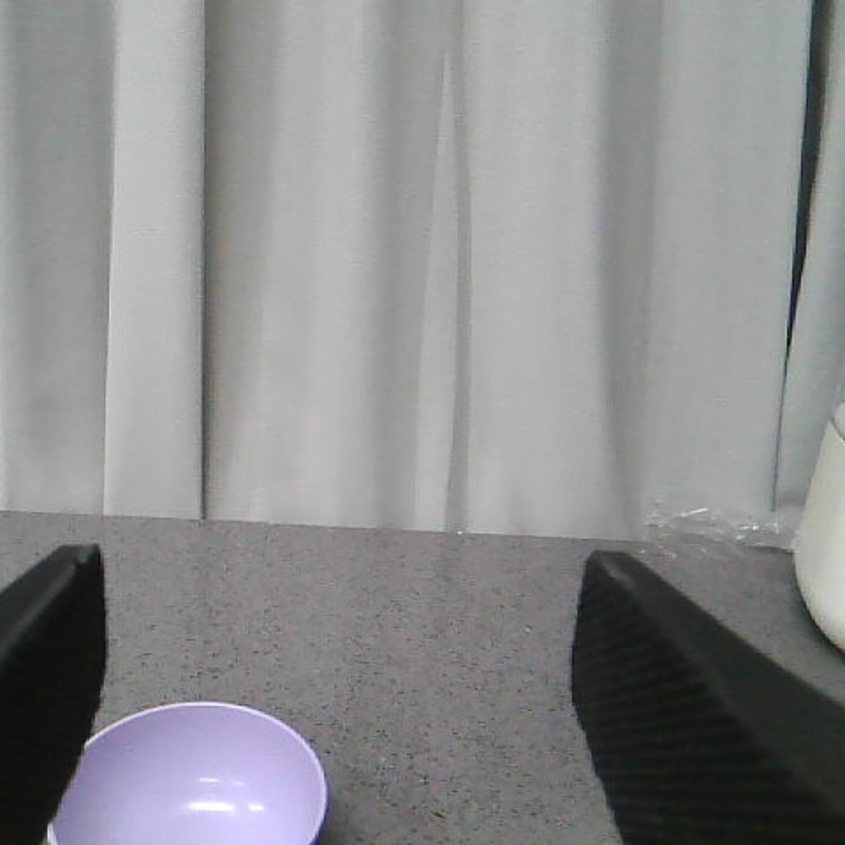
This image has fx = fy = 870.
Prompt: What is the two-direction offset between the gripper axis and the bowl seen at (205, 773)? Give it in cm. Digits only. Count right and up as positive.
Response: [-7.6, -30.2]

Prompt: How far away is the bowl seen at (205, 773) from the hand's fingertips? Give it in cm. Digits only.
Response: 41.7

